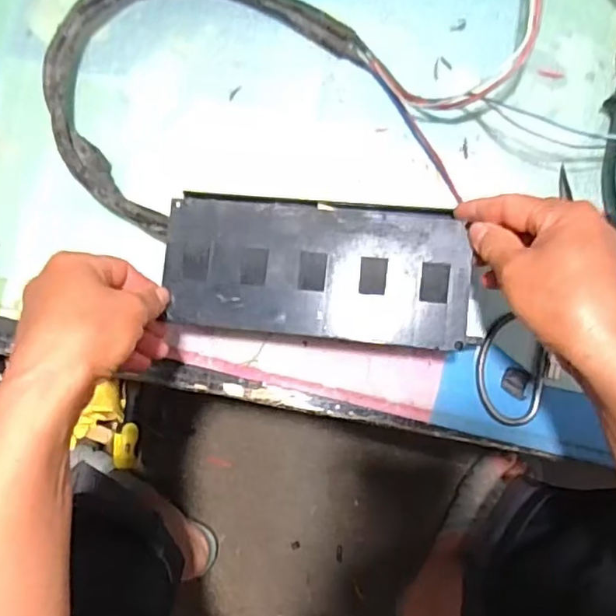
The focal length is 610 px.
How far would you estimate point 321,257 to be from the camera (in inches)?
15.78

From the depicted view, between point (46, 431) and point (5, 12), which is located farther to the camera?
point (5, 12)

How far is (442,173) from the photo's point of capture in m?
0.461

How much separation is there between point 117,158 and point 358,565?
1.751ft

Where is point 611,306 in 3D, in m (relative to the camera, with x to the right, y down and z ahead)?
(0.155, -0.001, 0.309)

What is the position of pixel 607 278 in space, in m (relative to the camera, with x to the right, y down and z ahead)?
(0.155, -0.015, 0.315)

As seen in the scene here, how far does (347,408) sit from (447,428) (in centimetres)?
7.6

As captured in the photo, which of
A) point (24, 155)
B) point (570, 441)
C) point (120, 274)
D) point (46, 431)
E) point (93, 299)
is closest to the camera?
point (46, 431)

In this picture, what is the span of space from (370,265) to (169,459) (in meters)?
0.465

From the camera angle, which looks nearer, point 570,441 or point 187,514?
point 570,441

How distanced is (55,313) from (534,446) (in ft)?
1.113

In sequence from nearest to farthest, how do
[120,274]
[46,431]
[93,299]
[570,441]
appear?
[46,431], [93,299], [120,274], [570,441]

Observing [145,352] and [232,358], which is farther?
[232,358]

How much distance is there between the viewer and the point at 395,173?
1.532 feet

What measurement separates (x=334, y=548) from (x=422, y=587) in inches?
4.91

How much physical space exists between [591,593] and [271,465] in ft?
1.397

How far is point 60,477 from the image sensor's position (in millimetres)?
309

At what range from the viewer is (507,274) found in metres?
0.335

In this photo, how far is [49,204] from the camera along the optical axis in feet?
1.593

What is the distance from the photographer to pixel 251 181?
47.9 centimetres

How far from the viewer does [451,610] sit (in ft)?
2.004

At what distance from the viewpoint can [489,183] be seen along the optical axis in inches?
17.93

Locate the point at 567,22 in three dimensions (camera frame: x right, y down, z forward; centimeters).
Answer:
(20.1, -22.1, 46.9)
